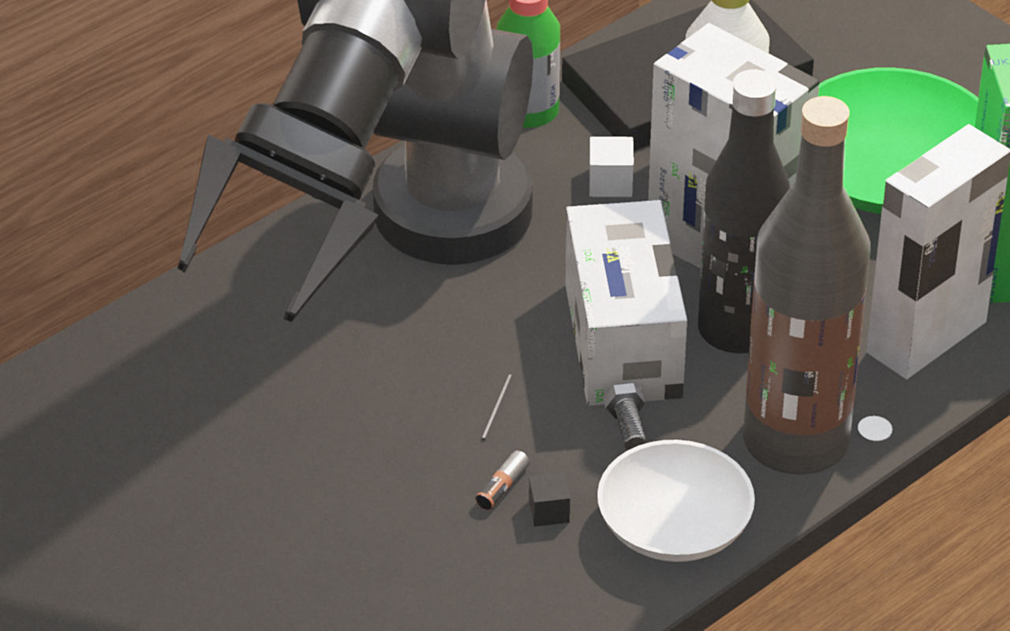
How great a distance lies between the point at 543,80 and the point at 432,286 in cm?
21.2

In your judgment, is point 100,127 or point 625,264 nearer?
point 625,264

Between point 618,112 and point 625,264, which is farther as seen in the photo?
point 618,112

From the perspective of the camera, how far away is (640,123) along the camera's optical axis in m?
2.382

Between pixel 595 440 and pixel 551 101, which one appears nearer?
pixel 595 440

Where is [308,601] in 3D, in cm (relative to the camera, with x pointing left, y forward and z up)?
(13.3, 205.7, -19.4)

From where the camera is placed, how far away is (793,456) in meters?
2.129

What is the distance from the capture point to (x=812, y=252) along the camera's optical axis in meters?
2.007

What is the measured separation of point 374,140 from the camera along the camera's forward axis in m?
2.766

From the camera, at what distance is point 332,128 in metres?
1.872

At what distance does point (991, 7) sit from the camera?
3.802 meters

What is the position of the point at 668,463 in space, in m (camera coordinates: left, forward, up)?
(-0.115, 2.127, -0.104)

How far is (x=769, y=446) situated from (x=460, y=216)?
1.042 feet

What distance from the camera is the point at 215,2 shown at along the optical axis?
2.524 m

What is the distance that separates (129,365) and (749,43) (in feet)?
1.714

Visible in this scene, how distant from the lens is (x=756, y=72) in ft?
6.898

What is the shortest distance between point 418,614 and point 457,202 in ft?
1.228

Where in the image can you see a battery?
[502,480]
